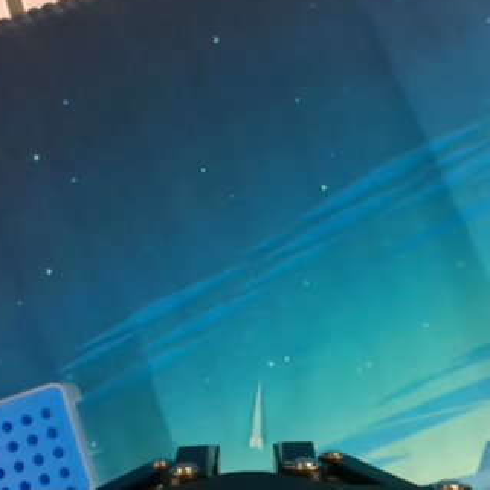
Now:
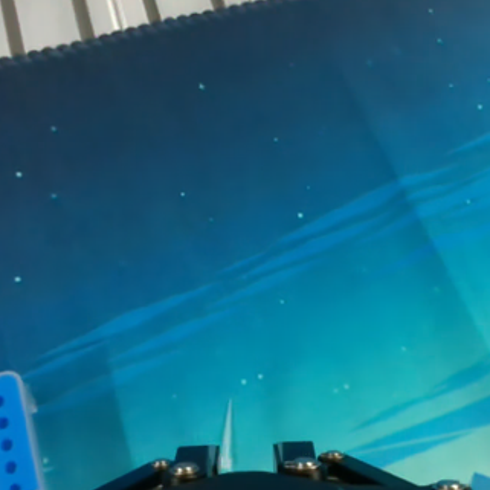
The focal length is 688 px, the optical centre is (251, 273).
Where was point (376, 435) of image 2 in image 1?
[396, 410]
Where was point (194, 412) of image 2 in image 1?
[225, 395]
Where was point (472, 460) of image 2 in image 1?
[486, 429]
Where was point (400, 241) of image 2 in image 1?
[426, 211]
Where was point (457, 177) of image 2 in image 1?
[489, 135]
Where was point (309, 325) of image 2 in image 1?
[332, 305]
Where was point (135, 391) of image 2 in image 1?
[169, 377]
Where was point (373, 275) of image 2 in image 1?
[397, 249]
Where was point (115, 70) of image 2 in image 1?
[122, 27]
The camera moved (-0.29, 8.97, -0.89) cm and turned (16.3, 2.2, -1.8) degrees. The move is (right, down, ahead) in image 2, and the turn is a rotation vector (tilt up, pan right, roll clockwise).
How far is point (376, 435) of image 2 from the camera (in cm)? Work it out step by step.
In image 1: (396, 410)
Lens distortion: small
With the camera's turn undone = (396, 410) rotated by (-16.3, -2.2, 1.8) degrees = (374, 635)
Disparity in y = 635 - 435 = 200 px
Pixels from centre = 635 - 273 = 362 px
Depth = (focal length * move down - pixels from centre * move ahead) / disparity = (688 * 8.97 - 362 * (-0.89)) / 200 = (6171.36 - (-322.18)) / 200 = 6493.54 / 200 = 32.5 cm
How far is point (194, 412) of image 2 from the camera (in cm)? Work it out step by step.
In image 1: (225, 395)
Lens distortion: small
With the camera's turn undone = (225, 395) rotated by (-16.3, -2.2, 1.8) degrees = (187, 613)
Disparity in y = 613 - 412 = 201 px
Pixels from centre = 613 - 273 = 340 px
Depth = (focal length * move down - pixels from centre * move ahead) / disparity = (688 * 8.97 - 340 * (-0.89)) / 201 = (6171.36 - (-302.6)) / 201 = 6473.96 / 201 = 32.2 cm
